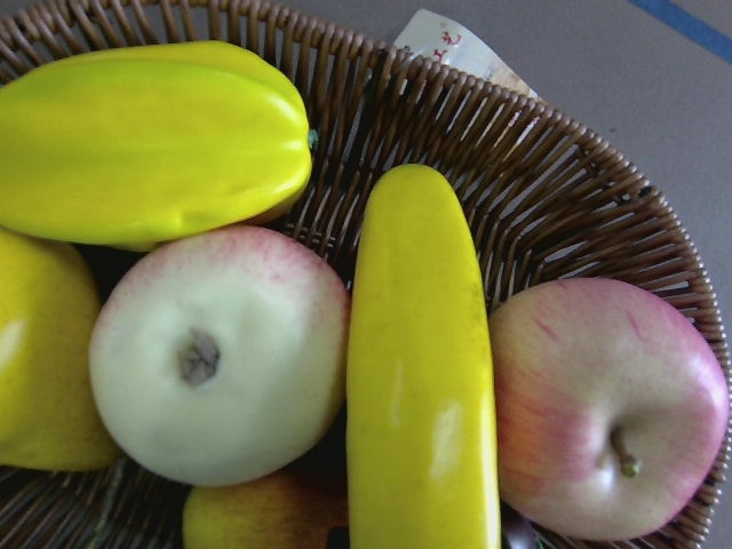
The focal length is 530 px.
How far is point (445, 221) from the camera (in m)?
0.160
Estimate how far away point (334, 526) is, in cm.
16.0
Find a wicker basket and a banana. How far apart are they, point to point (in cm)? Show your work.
Wicker basket: pixel (557, 206), depth ≈ 20.7 cm
Banana: pixel (420, 431), depth ≈ 12.7 cm
Gap across the image ≈ 8.9 cm
Depth gap = 20.7 − 12.7 = 8.0 cm
Total distance = √(gap across the image² + depth gap²) = √(8.9² + 8.0²) = 12.0 cm
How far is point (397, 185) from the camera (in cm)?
17.0
